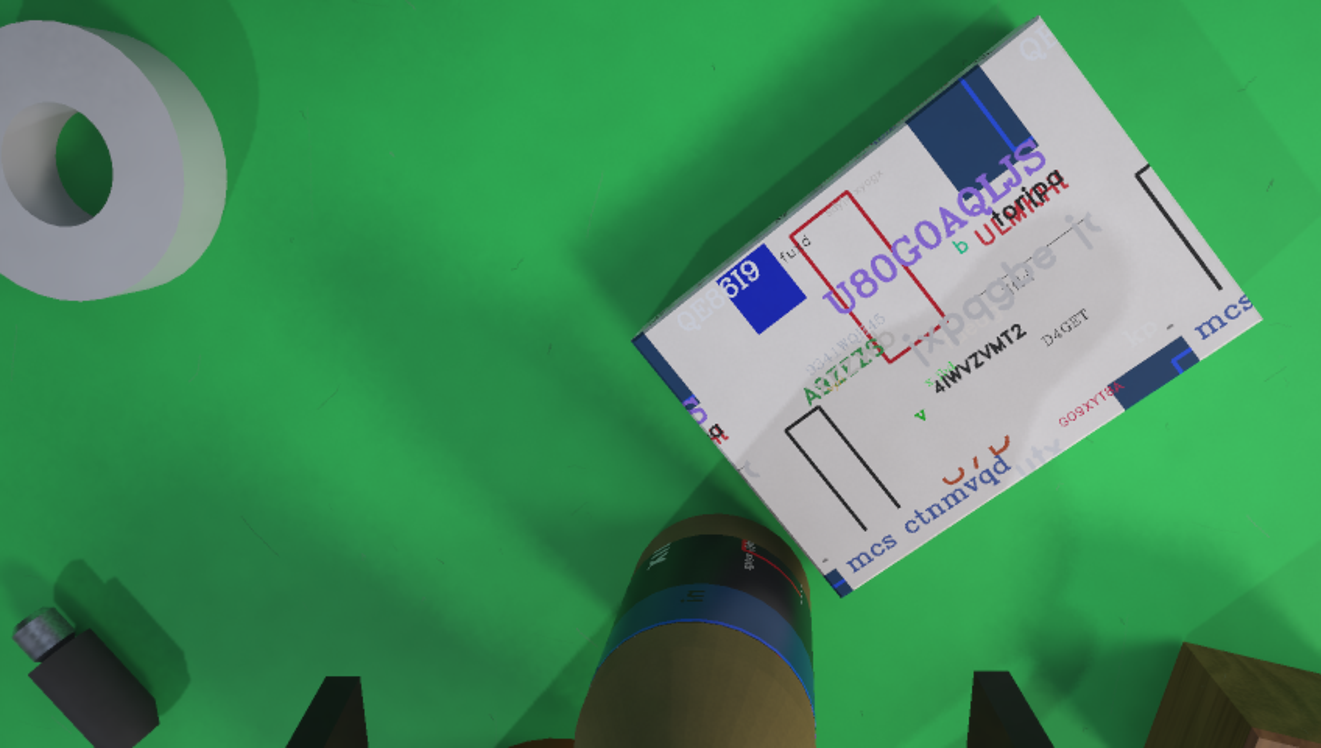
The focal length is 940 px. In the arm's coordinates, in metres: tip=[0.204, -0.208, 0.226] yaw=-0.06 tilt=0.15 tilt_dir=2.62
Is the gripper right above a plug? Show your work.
Plug: at (86, 681)
Going straight down, the gripper lands at: (730, 446)
Error right in the image ≈ -0.193 m
Error up in the image ≈ -0.076 m
Image right, in the arm's axes = (cos(yaw), sin(yaw)) = (cos(-0.06), sin(-0.06)) = (0.998, -0.060)
Image up, in the arm's axes = (-sin(yaw), cos(yaw)) = (0.060, 0.998)
Move = error right * image right + error up * image up = -0.193 * (0.998, -0.060) + (-0.076) * (0.060, 0.998) = (-0.197, -0.064) m
Target = tip + move = (0.204, -0.208) + (-0.197, -0.064) = (0.007, -0.272) m
Distance to move = sqrt((-0.197)^2 + (-0.064)^2) = 0.207 m
Lined up (within 0.02 m)? 0.207 >= 0.02, so no
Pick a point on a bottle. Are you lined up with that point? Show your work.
Bottle: at (708, 645)
Going straight down, the gripper lands at: (730, 446)
Error right in the image ≈ 0.001 m
Error up in the image ≈ -0.020 m
Image right, in the arm's axes = (cos(yaw), sin(yaw)) = (cos(-0.06), sin(-0.06)) = (0.998, -0.060)
Image up, in the arm's axes = (-sin(yaw), cos(yaw)) = (0.060, 0.998)
Move = error right * image right + error up * image up = 0.001 * (0.998, -0.060) + (-0.020) * (0.060, 0.998) = (0.000, -0.020) m
Target = tip + move = (0.204, -0.208) + (0.000, -0.020) = (0.204, -0.228) m
Distance to move = sqrt(0.000^2 + (-0.020)^2) = 0.02000 m
Lined up (within 0.02 m)? 0.02000 >= 0.02, so no
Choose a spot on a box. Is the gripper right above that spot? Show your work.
Box: at (946, 312)
Going straight down, the gripper lands at: (730, 446)
Error right in the image ≈ 0.053 m
Error up in the image ≈ 0.041 m
Image right, in the arm's axes = (cos(yaw), sin(yaw)) = (cos(-0.06), sin(-0.06)) = (0.998, -0.060)
Image up, in the arm's axes = (-sin(yaw), cos(yaw)) = (0.060, 0.998)
Move = error right * image right + error up * image up = 0.053 * (0.998, -0.060) + 0.041 * (0.060, 0.998) = (0.055, 0.038) m
Target = tip + move = (0.204, -0.208) + (0.055, 0.038) = (0.259, -0.170) m
Distance to move = sqrt(0.055^2 + 0.038^2) = 0.067 m
Lined up (within 0.02 m)? 0.067 >= 0.02, so no
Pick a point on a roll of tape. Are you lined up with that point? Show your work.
Roll of tape: at (147, 155)
Going straight down, the gripper lands at: (730, 446)
Error right in the image ≈ -0.149 m
Error up in the image ≈ 0.080 m
Image right, in the arm's axes = (cos(yaw), sin(yaw)) = (cos(-0.06), sin(-0.06)) = (0.998, -0.060)
Image up, in the arm's axes = (-sin(yaw), cos(yaw)) = (0.060, 0.998)
Move = error right * image right + error up * image up = -0.149 * (0.998, -0.060) + 0.080 * (0.060, 0.998) = (-0.144, 0.089) m
Target = tip + move = (0.204, -0.208) + (-0.144, 0.089) = (0.060, -0.119) m
Distance to move = sqrt((-0.144)^2 + 0.089^2) = 0.169 m
Lined up (within 0.02 m)? 0.169 >= 0.02, so no
